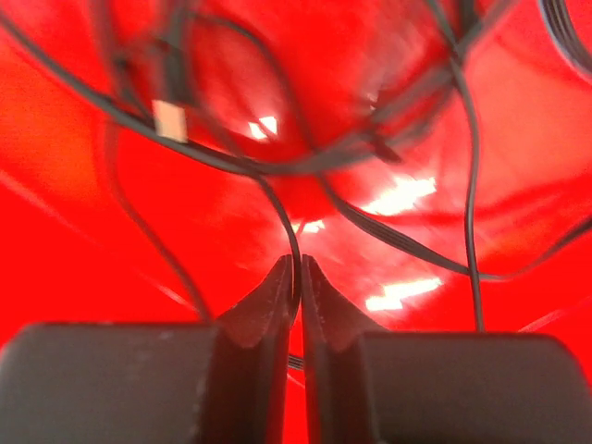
By my estimate, point x=529, y=37 is 13 cm from the camera.
From the lens, point x=514, y=188 is about 15 cm away.
Relative to the camera, point x=215, y=203 sits at a depth of 17 cm.
The estimated depth of point x=189, y=185 from the camera is 17 cm.
The distance from the camera to point x=125, y=104 is 15 cm.
Point x=140, y=308 appears at a camera distance of 18 cm.
